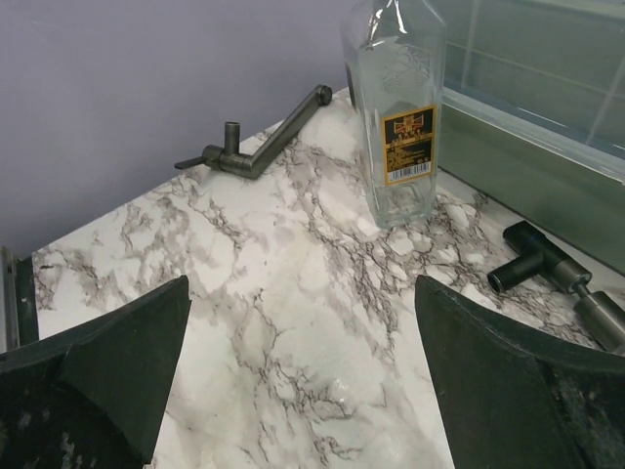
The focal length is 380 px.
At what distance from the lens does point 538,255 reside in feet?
1.040

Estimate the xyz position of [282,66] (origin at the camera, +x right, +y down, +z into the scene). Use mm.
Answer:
(-47, -245, 548)

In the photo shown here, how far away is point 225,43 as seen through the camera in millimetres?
489

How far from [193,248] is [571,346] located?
0.403 m

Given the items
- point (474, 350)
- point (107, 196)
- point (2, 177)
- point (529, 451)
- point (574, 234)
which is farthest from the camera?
point (107, 196)

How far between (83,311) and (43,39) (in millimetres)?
286

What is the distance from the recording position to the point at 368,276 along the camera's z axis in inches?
14.35

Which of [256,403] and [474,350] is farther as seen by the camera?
[256,403]

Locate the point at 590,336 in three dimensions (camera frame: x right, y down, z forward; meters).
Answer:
(0.210, 0.076, 0.289)

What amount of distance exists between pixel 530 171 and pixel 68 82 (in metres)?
0.483

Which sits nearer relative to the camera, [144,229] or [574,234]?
[574,234]

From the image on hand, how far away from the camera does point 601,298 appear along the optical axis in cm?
28.2

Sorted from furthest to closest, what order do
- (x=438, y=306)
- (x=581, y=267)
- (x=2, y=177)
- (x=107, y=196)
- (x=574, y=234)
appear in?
(x=107, y=196) → (x=2, y=177) → (x=574, y=234) → (x=581, y=267) → (x=438, y=306)

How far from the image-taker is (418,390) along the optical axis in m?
0.290

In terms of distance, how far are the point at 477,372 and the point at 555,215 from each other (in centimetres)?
29.9

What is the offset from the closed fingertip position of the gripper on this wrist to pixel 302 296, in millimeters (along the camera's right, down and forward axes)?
(-7, 37, 216)

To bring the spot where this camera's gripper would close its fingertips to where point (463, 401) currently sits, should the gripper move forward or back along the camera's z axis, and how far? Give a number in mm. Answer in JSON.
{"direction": "back", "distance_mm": 49}

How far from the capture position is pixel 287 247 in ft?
1.333

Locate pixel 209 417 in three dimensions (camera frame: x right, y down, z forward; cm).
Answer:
(-8.6, 14.6, 30.8)

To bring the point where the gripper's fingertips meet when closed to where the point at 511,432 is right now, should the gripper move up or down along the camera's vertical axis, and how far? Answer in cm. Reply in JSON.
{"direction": "down", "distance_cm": 1.9}

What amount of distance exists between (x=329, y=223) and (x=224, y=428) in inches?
8.71

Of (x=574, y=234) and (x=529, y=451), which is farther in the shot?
(x=574, y=234)

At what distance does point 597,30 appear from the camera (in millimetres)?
230

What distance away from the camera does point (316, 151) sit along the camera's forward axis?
50.0 cm

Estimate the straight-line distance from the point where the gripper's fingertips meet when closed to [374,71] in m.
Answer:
0.184

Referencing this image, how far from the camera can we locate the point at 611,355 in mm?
72

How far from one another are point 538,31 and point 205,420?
1.243 ft
